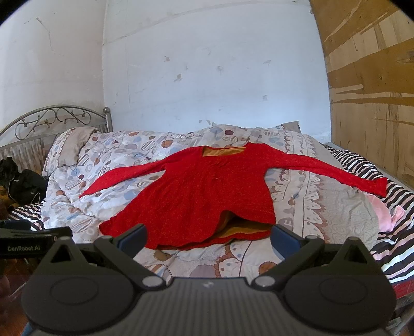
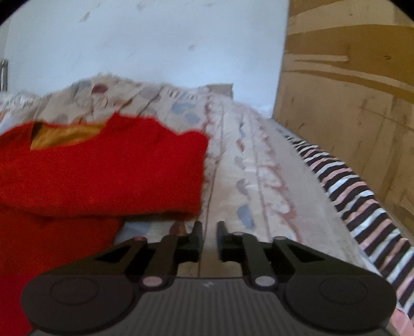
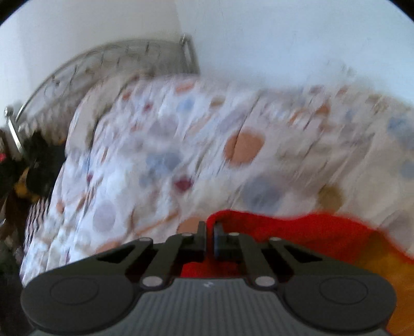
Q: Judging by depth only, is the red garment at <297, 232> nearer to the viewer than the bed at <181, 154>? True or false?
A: True.
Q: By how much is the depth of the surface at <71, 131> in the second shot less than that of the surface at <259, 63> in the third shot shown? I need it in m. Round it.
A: 0.79 m.
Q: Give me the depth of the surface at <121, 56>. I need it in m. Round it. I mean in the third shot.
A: 1.05 m.
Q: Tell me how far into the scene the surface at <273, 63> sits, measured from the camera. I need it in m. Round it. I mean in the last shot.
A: 0.98 m.
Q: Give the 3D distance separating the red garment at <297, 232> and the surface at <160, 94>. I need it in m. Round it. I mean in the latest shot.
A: 0.53 m.
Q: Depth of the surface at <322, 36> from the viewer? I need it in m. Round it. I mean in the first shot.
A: 1.09 m.
